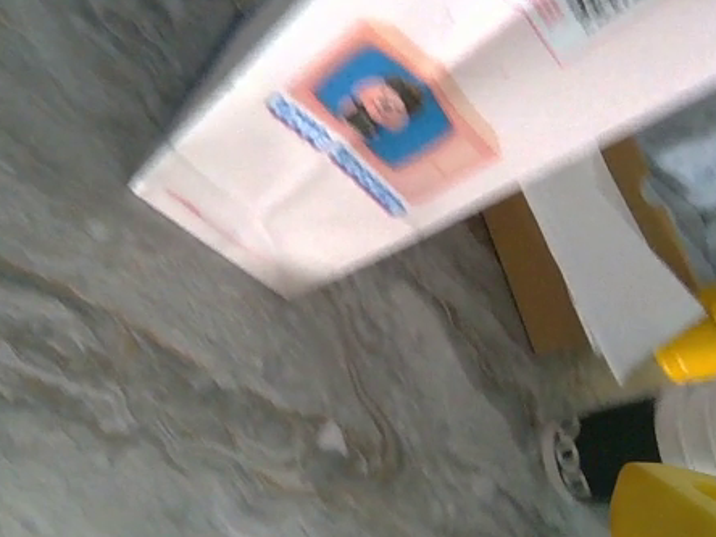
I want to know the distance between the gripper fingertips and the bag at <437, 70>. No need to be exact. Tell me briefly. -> The fingertips are 19 cm from the bag at <437, 70>.
